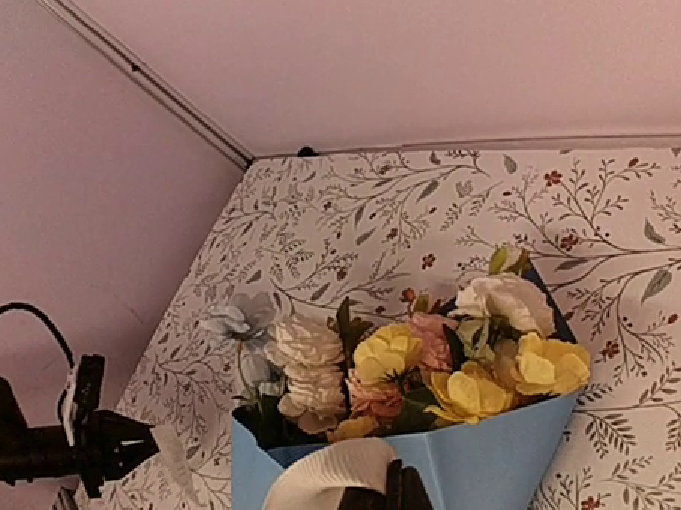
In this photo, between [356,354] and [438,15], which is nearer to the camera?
[356,354]

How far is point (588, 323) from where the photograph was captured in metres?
0.352

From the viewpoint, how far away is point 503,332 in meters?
0.338

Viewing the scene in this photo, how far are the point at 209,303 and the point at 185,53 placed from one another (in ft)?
1.246

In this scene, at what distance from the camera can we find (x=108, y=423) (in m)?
0.485

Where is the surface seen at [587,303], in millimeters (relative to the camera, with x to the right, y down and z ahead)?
(189, 39, 361)

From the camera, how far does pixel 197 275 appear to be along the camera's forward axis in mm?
835

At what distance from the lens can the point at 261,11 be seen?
53.1cm

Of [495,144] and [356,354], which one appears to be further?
[495,144]

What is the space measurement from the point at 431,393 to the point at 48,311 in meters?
0.725

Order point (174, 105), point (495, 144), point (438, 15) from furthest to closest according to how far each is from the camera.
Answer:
point (174, 105), point (495, 144), point (438, 15)

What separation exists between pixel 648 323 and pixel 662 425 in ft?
0.252

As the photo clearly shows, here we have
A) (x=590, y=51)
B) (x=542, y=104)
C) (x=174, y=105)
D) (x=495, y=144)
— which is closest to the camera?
(x=590, y=51)

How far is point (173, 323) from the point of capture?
0.809 m

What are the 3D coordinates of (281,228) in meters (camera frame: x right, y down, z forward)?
(-0.085, -0.037, 0.728)

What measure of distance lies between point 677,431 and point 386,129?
494 mm

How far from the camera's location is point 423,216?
0.539 meters

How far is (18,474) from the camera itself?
43.6 cm

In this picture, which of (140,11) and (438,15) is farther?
(140,11)

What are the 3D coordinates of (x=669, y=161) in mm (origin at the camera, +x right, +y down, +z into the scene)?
(276, -77, 363)

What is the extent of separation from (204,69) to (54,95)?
0.914 ft

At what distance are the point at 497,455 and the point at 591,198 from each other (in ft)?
0.782

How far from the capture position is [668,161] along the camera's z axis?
0.364 meters
